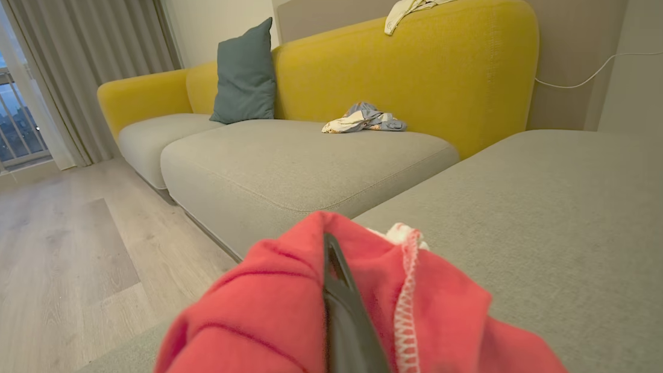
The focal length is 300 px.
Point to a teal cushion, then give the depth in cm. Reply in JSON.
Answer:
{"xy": [245, 68], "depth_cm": 138.2}

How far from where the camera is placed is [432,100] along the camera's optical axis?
0.875m

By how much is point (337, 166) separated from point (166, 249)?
2.749 ft

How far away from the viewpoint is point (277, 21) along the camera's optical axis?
1666mm

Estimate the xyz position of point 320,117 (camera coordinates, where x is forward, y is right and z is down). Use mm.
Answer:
(1242, -46, -283)

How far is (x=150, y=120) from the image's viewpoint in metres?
1.980

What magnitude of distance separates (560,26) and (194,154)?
1156 millimetres

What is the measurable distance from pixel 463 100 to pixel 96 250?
1470 mm

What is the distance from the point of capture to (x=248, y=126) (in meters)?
1.203

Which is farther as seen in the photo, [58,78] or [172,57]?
[172,57]

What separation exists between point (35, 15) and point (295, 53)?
2.653m

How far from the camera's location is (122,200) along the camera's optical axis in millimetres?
1676

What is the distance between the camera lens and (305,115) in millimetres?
1313

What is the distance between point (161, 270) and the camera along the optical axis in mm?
998

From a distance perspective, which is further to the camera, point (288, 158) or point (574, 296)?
point (288, 158)

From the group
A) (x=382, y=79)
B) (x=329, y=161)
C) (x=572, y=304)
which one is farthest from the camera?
(x=382, y=79)

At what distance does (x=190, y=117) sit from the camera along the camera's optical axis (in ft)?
5.945

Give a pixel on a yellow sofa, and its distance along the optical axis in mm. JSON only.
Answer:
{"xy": [408, 68], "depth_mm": 901}

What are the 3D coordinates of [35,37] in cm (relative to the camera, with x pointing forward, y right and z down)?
(229.0, -248.3, -126.0)
